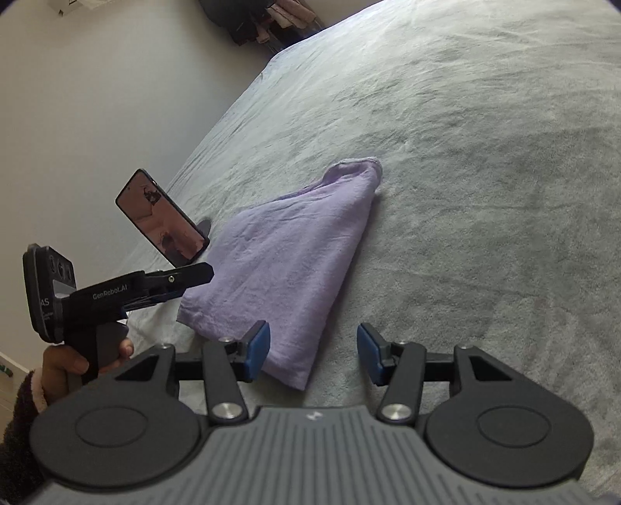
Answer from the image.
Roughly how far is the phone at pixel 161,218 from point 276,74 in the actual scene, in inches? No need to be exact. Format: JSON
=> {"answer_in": 41}
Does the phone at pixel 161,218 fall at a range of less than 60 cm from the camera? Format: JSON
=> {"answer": true}
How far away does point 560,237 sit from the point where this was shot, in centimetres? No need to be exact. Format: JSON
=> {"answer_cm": 11}
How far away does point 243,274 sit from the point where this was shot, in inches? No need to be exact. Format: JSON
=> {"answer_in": 9}
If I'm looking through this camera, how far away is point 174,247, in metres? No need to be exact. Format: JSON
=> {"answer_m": 0.42}
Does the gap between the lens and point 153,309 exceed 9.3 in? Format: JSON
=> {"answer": true}
